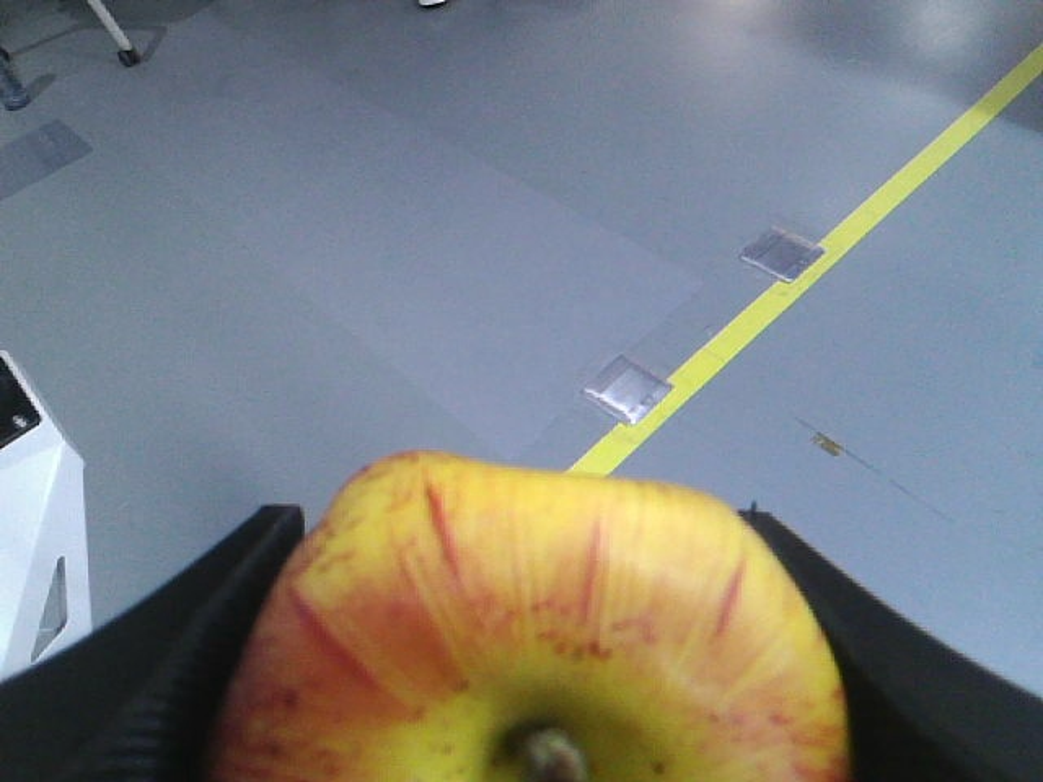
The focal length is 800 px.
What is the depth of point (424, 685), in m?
0.082
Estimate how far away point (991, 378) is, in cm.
132.4
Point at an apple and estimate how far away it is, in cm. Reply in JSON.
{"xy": [479, 623], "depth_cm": 8.3}
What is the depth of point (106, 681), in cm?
7.6
